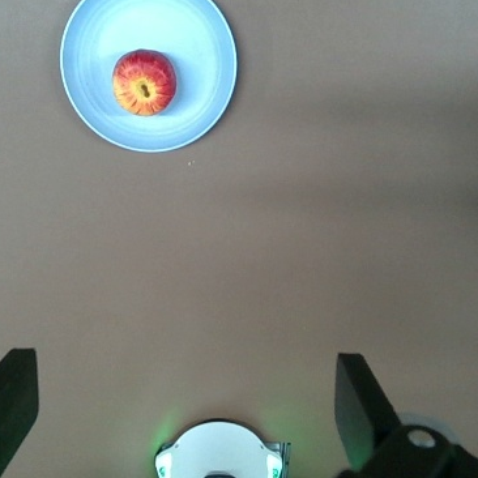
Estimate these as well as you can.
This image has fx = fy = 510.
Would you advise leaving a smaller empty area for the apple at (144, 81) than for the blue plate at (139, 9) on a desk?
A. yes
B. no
A
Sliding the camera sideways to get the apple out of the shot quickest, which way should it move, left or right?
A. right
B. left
A
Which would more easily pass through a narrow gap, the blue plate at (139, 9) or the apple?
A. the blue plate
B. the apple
B
